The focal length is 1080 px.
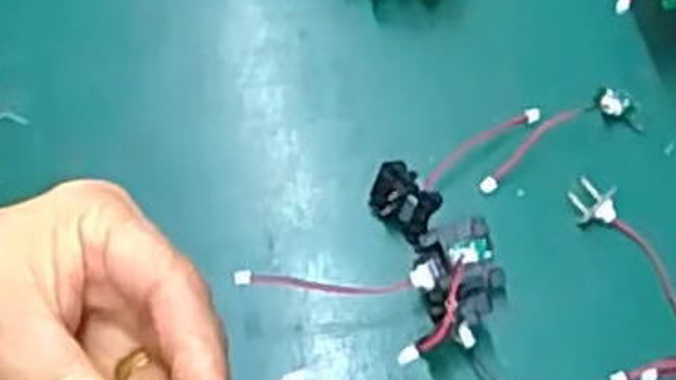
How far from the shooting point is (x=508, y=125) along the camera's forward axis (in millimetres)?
368

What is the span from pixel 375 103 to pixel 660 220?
0.10 meters

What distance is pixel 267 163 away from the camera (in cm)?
37.0

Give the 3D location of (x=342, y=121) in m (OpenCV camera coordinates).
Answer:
(0.002, -0.024, 0.376)

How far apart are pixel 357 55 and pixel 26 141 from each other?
0.396 ft

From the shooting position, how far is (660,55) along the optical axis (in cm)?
38.2

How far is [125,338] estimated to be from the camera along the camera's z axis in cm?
30.1

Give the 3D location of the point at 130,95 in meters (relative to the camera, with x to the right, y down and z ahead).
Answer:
(-0.074, -0.034, 0.390)

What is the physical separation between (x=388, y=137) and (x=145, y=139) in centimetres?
8.5

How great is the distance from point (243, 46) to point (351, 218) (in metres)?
0.08

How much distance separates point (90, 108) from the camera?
1.280 feet

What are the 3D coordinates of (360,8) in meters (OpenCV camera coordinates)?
(0.009, -0.068, 0.401)

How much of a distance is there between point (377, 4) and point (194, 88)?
7.5 centimetres

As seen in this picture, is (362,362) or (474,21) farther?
(474,21)

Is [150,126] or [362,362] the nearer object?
[362,362]

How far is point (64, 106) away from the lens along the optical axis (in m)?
0.39

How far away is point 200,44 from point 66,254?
13.4 cm

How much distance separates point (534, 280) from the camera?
34.2 centimetres

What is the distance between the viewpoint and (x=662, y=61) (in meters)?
0.38

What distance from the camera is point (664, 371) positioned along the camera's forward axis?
0.32 m

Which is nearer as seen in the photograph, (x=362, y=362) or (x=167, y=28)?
(x=362, y=362)
